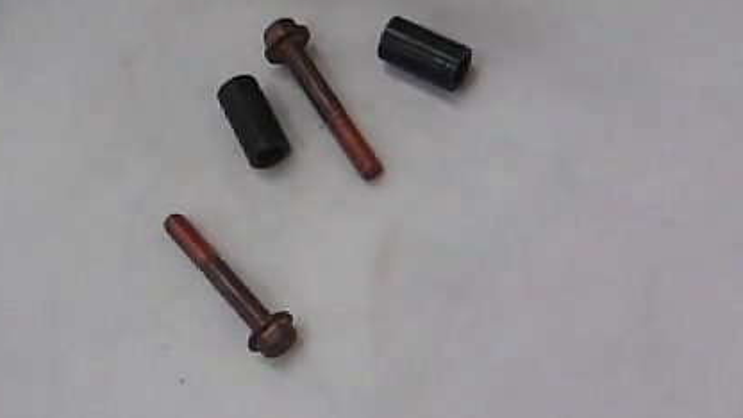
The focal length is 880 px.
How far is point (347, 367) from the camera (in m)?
0.335
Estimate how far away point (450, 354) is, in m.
0.329
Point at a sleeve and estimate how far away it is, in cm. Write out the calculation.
Pixel: (252, 118)
Endpoints: (232, 79), (275, 166)
Size in pixels = sqrt((275 - 232)**2 + (166 - 79)**2) = 97 px
Actual size ~ 3.8 cm
Distance = focal length * actual size / size in pixels = 880 * 3.8 / 97 = 34.5 cm
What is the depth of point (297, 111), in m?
0.360
